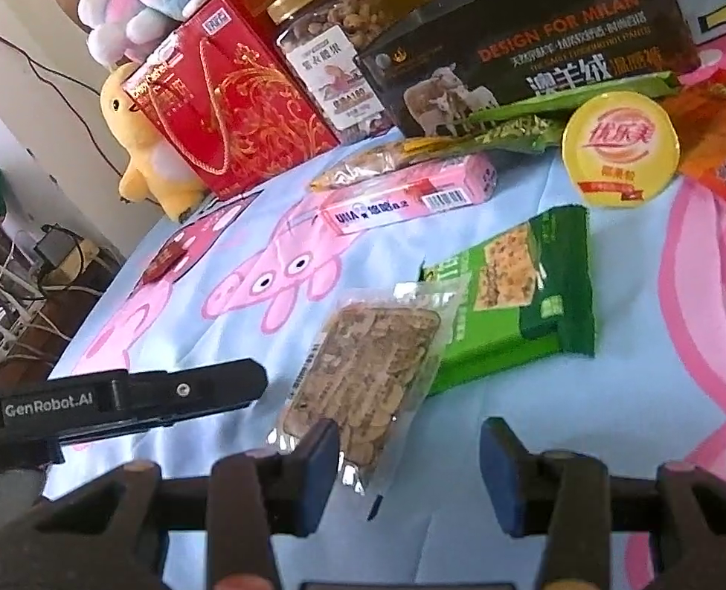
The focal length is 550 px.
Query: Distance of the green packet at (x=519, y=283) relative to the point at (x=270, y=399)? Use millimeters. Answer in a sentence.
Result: The straight-line distance between the point at (x=270, y=399) and the green packet at (x=519, y=283) is 141 mm.
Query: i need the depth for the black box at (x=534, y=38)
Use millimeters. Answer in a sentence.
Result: The scene depth at the black box at (x=534, y=38) is 278 mm.
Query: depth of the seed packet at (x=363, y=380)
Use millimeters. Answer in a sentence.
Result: From the lens, the seed packet at (x=363, y=380) is about 200 mm away.
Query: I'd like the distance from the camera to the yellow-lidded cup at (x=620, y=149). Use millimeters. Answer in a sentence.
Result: The image puts the yellow-lidded cup at (x=620, y=149) at a depth of 196 mm.
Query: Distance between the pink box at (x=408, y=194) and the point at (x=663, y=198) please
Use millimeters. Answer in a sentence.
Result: The 3D distance between the pink box at (x=408, y=194) and the point at (x=663, y=198) comes to 142 mm.
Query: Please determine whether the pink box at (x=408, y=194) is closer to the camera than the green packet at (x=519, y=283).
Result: No.
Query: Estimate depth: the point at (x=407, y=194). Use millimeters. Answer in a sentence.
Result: The estimated depth of the point at (x=407, y=194) from the camera is 300 mm.
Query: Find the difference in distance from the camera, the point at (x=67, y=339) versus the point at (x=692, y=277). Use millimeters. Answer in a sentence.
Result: Relative to the point at (x=692, y=277), the point at (x=67, y=339) is further back by 642 mm.
